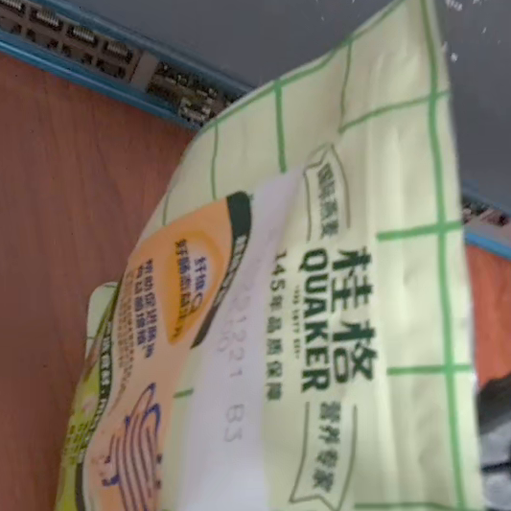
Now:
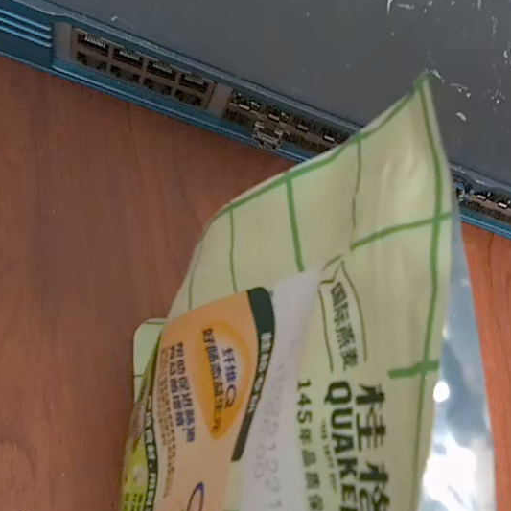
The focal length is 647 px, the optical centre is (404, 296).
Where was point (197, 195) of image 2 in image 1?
[120, 173]
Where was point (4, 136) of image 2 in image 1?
out of view
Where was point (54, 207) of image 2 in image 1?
out of view
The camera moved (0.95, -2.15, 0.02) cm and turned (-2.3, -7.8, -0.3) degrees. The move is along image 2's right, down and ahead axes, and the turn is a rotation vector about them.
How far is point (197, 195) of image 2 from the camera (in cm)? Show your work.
Match in image 1: (120, 173)
Lens distortion: small, but non-square pixels can throw off triangulation
Depth by eye ≈ 30.6 cm
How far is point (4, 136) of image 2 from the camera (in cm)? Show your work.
Match in image 1: out of view, so can't triangulate
Depth by eye ≈ 27.3 cm
